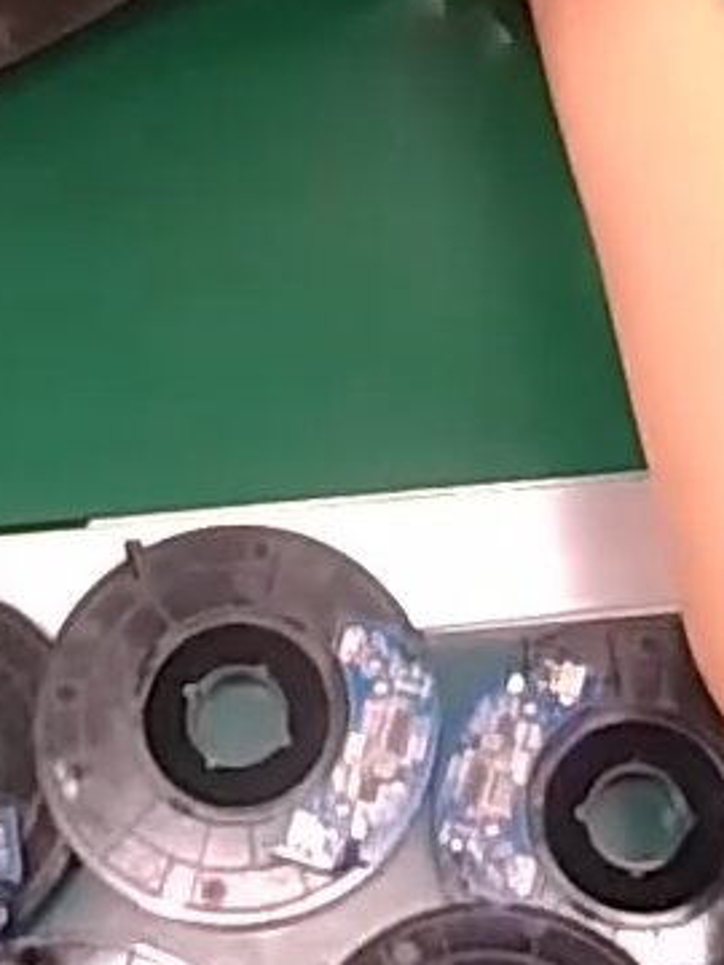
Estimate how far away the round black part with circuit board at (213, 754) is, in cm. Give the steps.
Edge pixels: (35, 718), (441, 718)
True size ~ 10.6 cm
Size in the image = 441 - 35 = 406 px
Focal length ~ 1550 px
Distance = focal length * true size / size in the image = 1550 * 10.6 / 406 = 40.5 cm
